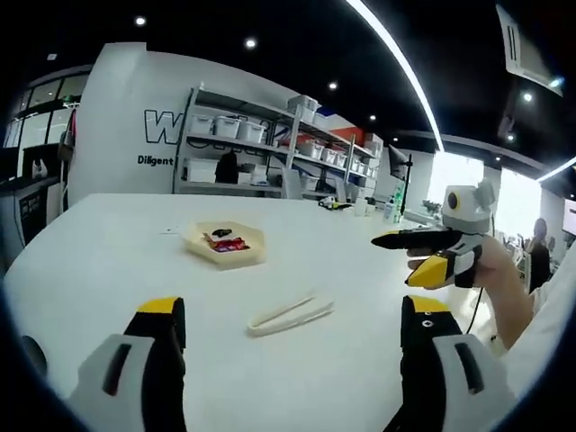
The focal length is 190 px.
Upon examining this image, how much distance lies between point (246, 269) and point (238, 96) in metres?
2.30

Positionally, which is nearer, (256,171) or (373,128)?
(256,171)

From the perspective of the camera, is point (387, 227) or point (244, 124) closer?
point (387, 227)

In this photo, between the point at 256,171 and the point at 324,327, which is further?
the point at 256,171

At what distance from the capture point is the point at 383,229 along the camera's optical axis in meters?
0.95

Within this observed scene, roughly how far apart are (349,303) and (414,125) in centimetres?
505.5

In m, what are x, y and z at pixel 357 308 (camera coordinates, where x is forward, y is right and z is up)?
(0.285, 0.113, -0.159)

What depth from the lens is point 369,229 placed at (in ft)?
2.95

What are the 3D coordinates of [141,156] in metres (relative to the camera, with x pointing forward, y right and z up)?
(1.846, -1.995, 0.789)

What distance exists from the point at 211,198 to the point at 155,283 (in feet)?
2.65

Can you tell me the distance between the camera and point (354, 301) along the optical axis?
0.31 m

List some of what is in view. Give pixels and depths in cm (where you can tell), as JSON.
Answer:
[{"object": "white table", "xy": [100, 261]}, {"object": "shallow beige tray", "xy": [249, 257], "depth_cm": 39.0}]

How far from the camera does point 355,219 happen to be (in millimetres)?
1114

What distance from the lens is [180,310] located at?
89 millimetres

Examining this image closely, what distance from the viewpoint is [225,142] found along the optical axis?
217.1 cm

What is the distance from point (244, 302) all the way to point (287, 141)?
9.103ft

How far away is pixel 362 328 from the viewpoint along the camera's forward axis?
23.6 cm

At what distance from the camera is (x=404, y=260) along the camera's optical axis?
0.53 meters
